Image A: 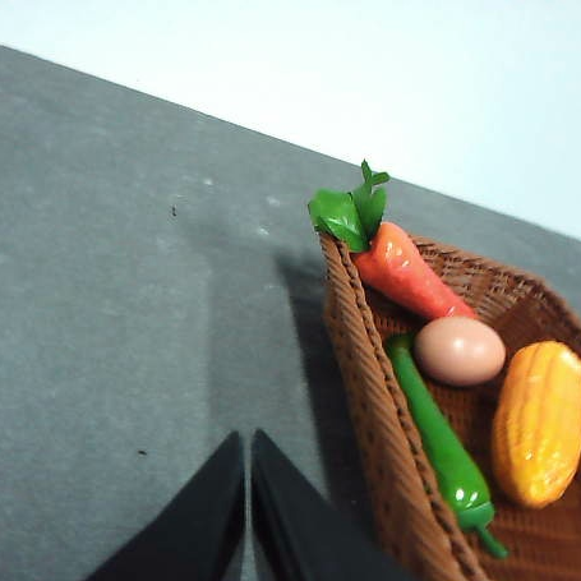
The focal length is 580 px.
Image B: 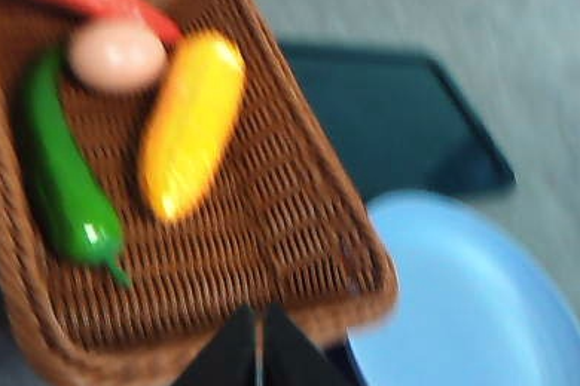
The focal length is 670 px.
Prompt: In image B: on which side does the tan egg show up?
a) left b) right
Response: a

